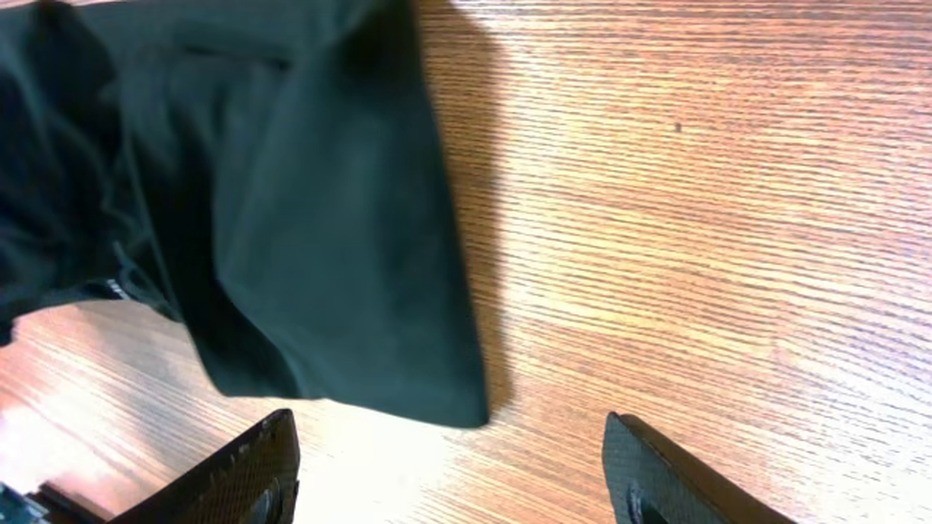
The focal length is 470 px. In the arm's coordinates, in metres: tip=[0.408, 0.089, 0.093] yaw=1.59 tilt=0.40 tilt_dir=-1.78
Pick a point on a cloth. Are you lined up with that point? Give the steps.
Cloth: pixel (224, 188)
Where the gripper would land: (564, 268)
Gap right in the image ≈ -0.170 m
Gap up in the image ≈ 0.019 m
Image right, in the arm's axes = (cos(yaw), sin(yaw)) = (cos(1.59), sin(1.59)) = (-0.019, 1.000)
Image up, in the arm's axes = (-sin(yaw), cos(yaw)) = (-1.000, -0.019)
Move = gap right × image right + gap up × image up = -0.170 × (-0.019, 1.000) + 0.019 × (-1.000, -0.019) = (-0.016, -0.170) m
Target = tip + move = (0.408, 0.089) + (-0.016, -0.170) = (0.392, -0.081) m
Length of the move = √((-0.016)² + (-0.170)²) = 0.171 m
Lined up (within 0.02 m)? 0.171 ≥ 0.02, so no
